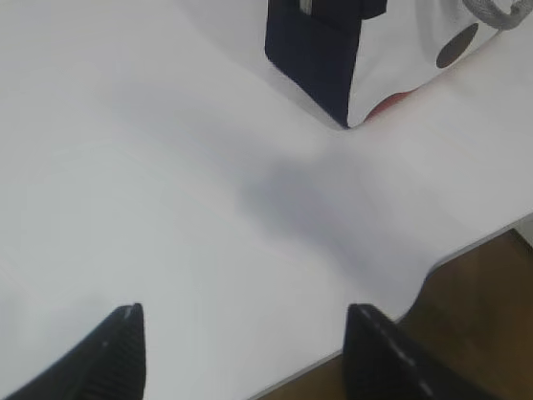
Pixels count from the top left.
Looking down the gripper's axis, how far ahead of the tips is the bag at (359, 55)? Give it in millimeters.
311mm.
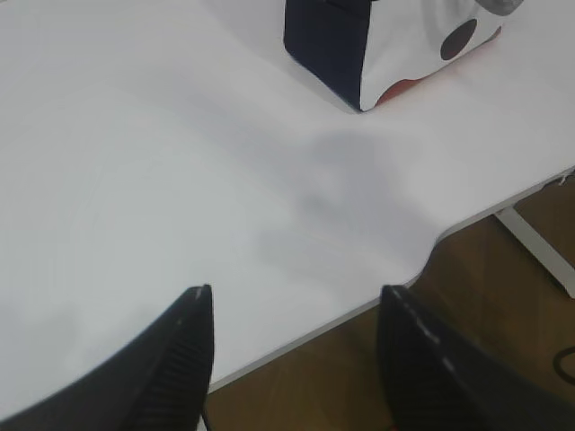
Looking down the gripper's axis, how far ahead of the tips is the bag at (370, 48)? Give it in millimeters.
333mm.
